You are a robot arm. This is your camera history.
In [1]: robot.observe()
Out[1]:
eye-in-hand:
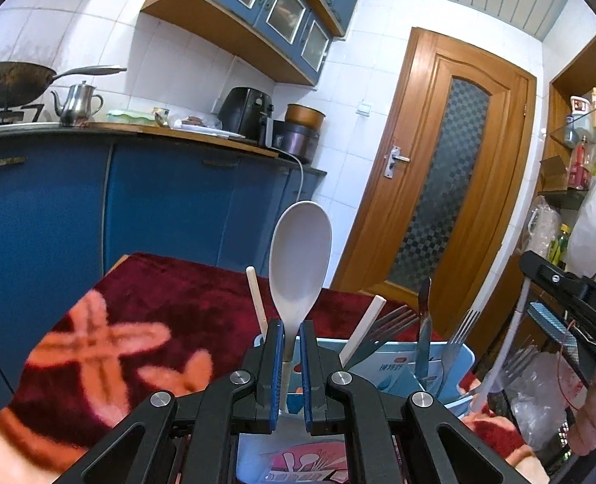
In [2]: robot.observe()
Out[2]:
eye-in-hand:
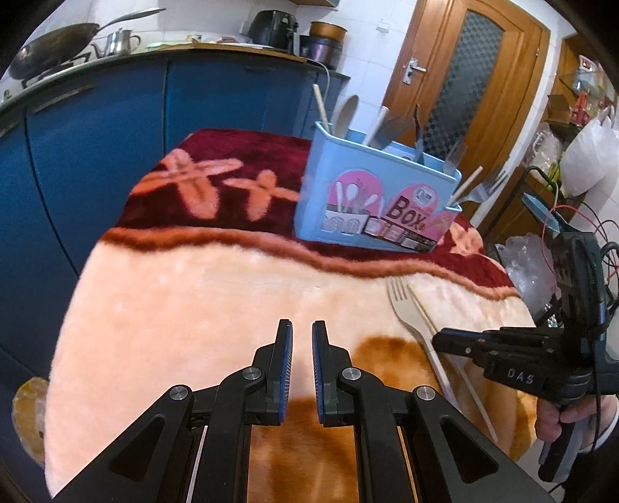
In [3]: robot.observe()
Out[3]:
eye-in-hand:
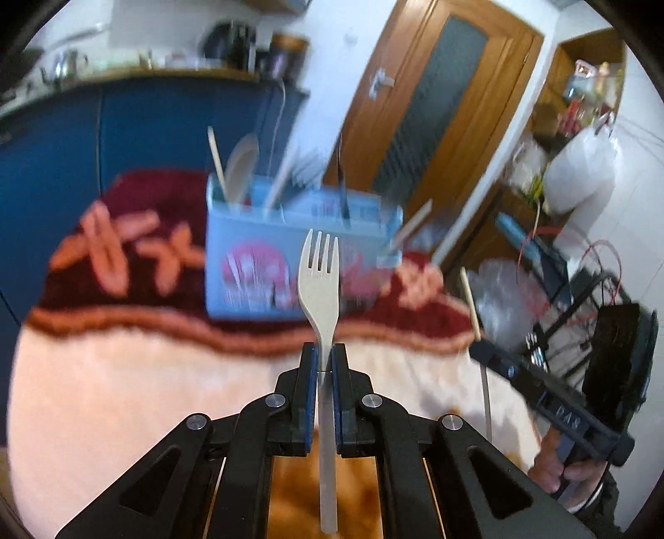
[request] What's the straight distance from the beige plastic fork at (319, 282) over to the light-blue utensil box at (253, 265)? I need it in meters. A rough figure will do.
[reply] 0.08 m
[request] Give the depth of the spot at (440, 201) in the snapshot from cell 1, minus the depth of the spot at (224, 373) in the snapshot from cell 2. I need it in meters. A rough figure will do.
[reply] 1.11 m
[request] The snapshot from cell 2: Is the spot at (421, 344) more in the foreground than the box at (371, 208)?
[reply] yes
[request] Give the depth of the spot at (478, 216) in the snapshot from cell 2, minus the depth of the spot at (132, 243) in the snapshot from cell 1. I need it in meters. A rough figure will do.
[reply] 0.68 m
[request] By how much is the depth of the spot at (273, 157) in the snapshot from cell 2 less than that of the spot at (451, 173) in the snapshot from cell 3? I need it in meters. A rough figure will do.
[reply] 0.91 m
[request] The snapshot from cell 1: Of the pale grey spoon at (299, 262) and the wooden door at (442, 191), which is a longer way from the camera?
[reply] the wooden door
